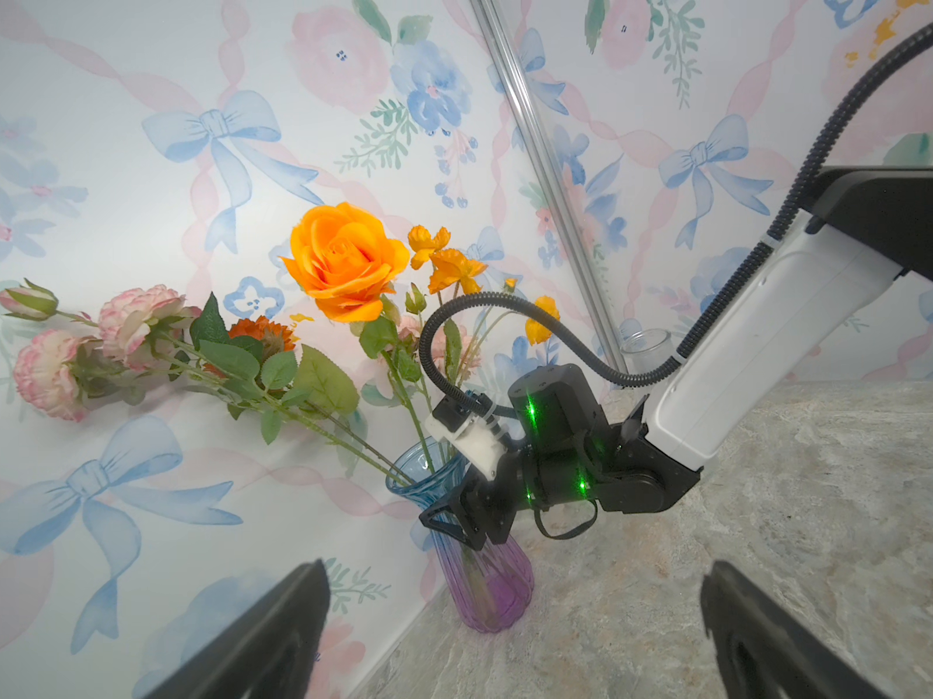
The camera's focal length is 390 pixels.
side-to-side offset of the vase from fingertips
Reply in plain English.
2.5 centimetres to the left to line up with the vase.

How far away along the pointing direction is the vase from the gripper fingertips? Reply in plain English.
25.5 centimetres along the approach axis.

